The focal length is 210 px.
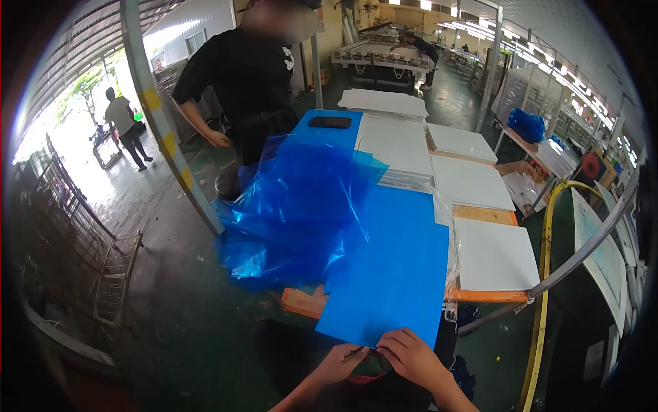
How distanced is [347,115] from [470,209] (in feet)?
1.983

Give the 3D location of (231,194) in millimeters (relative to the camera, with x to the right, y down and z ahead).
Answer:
(-441, -76, 845)

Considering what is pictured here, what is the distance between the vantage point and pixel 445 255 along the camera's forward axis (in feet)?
1.521

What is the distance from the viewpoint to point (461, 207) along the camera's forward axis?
61.4cm

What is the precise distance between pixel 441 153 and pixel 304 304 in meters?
1.005

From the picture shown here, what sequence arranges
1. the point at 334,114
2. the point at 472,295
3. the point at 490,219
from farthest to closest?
the point at 334,114, the point at 490,219, the point at 472,295

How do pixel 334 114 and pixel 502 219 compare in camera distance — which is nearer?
pixel 502 219

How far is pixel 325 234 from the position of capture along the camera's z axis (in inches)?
17.84

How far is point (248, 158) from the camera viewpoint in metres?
0.713

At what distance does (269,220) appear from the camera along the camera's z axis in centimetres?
47.7

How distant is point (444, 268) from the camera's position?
0.443 m

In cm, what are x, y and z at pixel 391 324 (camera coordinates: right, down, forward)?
(12.2, 22.9, 37.5)

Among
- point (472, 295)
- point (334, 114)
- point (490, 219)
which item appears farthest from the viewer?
point (334, 114)

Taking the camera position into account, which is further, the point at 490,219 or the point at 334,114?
the point at 334,114

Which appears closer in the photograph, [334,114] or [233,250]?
[233,250]

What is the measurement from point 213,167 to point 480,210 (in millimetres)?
2373

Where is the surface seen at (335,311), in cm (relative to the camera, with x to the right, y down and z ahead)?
(0.8, 20.1, 39.6)

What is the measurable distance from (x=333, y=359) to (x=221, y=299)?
1114 millimetres

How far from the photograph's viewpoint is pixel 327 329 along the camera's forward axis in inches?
14.72

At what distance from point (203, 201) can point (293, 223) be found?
0.220 metres

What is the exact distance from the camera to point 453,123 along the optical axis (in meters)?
2.461

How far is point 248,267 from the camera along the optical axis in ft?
1.455

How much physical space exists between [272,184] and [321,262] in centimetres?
23.1
